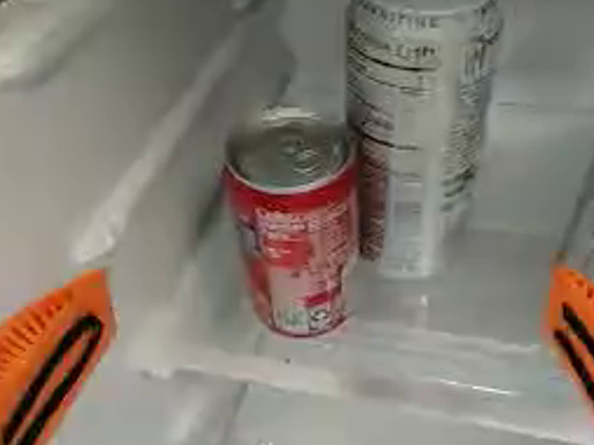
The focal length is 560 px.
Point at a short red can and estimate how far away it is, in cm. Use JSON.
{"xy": [295, 240], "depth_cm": 23.3}
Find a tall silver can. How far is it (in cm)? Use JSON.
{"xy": [422, 127], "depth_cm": 23.6}
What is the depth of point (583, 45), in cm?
41.1
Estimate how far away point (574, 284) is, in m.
0.165
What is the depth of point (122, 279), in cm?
25.7
